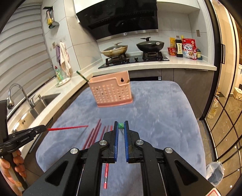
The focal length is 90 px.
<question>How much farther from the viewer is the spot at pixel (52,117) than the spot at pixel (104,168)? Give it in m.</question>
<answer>0.245 m</answer>
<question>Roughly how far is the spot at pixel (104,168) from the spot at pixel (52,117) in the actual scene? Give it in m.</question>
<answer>0.466 m</answer>
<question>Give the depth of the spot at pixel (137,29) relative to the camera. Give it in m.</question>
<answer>0.946 m</answer>
